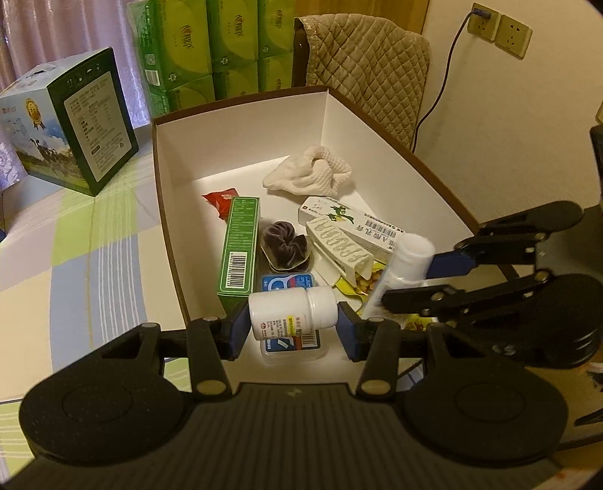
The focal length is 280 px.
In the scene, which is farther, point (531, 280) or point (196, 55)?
point (196, 55)

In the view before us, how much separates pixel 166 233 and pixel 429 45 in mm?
821

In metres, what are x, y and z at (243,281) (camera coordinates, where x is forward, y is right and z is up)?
(0.240, -0.045, -0.036)

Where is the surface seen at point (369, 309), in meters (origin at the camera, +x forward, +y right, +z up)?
(0.208, 0.057, -0.054)

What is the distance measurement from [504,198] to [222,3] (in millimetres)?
760

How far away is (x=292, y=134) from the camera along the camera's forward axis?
0.401 metres

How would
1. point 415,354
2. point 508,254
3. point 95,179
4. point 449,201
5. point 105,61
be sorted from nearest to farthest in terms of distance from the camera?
point 415,354 → point 508,254 → point 449,201 → point 105,61 → point 95,179

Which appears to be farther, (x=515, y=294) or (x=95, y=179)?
(x=95, y=179)

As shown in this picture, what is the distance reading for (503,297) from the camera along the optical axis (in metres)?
0.110

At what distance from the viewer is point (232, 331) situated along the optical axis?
11.1cm

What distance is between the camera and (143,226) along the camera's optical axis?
13.28 inches

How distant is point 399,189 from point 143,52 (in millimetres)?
370

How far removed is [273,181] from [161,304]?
0.203m

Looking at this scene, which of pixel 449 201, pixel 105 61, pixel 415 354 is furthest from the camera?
pixel 105 61

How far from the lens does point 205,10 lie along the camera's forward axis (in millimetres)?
261

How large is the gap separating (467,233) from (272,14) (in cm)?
40.7

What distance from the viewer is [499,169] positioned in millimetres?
575

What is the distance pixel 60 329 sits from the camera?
0.239 metres

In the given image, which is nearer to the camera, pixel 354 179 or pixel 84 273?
pixel 84 273

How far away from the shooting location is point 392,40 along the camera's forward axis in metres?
0.526

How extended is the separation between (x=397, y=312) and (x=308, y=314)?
0.072m

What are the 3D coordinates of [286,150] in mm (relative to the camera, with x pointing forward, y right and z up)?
(421, -12, 138)

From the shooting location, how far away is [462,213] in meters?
0.230
